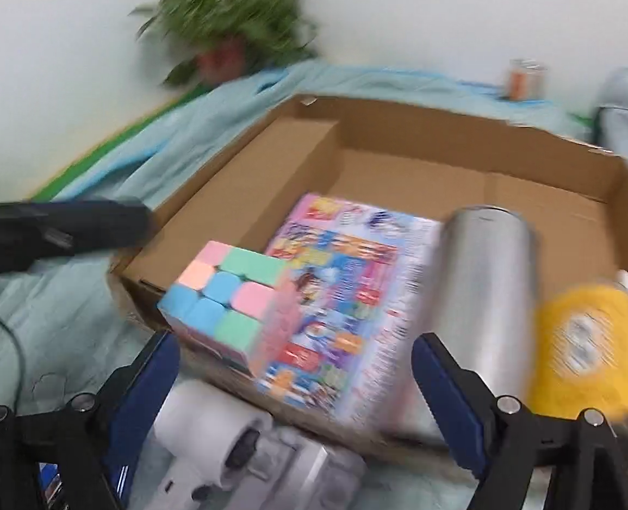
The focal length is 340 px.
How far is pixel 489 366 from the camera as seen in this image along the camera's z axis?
145mm

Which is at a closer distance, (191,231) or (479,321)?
(479,321)

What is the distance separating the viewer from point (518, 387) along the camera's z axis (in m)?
0.138

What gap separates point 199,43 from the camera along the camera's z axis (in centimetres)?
66.6

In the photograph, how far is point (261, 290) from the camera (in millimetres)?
181

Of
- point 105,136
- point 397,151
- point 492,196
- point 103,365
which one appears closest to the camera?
point 103,365

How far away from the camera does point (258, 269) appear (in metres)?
0.191

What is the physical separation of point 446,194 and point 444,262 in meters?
0.192

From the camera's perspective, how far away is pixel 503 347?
15.3cm

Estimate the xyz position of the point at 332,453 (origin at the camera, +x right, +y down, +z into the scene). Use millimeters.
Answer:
(13, 121, 178)

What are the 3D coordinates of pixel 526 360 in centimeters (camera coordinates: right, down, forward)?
(11.5, 5.8, 14.8)

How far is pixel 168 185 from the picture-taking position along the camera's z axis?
0.444 meters

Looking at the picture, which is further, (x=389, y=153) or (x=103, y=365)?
(x=389, y=153)

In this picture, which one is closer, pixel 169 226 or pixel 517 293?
pixel 517 293

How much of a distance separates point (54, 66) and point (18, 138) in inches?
7.23

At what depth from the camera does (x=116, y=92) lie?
0.675 metres

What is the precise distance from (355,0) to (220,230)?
2.533ft

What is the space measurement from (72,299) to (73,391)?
4.68 inches

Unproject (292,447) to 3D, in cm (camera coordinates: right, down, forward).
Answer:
(-1.2, 11.8, 18.0)

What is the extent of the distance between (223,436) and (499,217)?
0.225 metres

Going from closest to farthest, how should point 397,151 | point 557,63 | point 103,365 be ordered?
point 103,365 → point 397,151 → point 557,63

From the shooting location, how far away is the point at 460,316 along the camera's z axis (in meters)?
0.165

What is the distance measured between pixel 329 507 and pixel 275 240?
0.213 m
